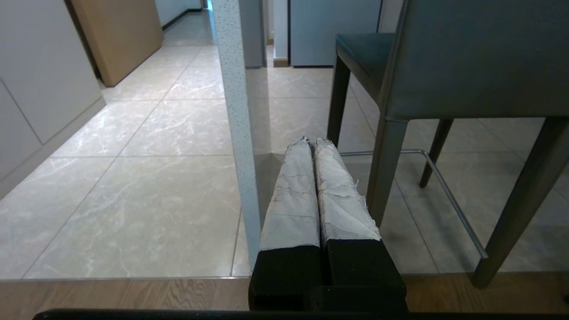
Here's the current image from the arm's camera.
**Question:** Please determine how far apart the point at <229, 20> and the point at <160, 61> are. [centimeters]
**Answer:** 223.1 centimeters

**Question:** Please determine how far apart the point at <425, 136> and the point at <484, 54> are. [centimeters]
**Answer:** 108.3 centimeters

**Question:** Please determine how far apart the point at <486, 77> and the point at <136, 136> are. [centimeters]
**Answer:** 143.5 centimeters

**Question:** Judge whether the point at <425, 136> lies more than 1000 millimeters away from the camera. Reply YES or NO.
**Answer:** YES

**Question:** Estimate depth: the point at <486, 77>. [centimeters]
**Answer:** 43.4 centimeters

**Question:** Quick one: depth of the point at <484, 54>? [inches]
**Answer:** 16.2 inches

